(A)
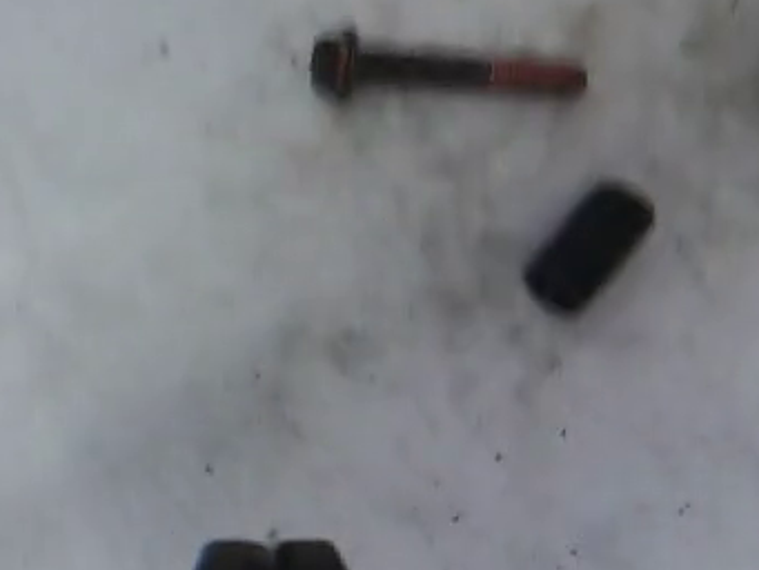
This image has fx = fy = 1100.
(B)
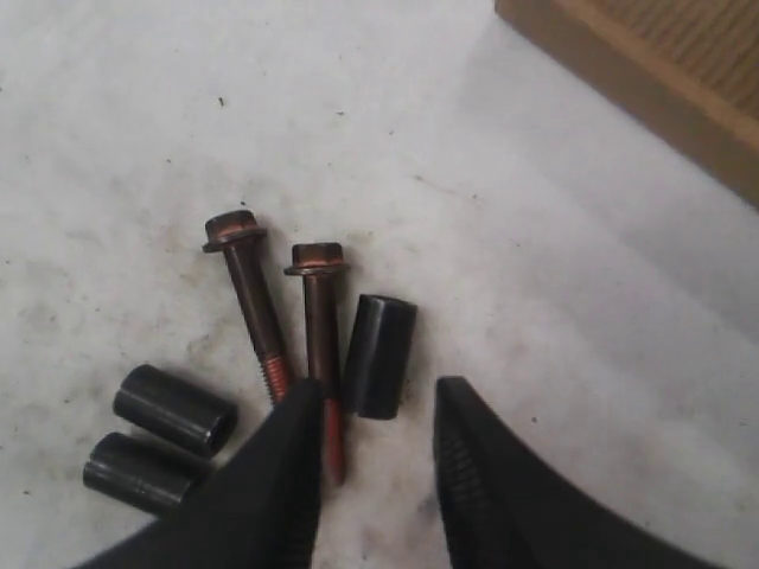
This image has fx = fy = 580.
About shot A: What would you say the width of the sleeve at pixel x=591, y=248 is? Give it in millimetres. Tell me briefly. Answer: Close to 19 millimetres.
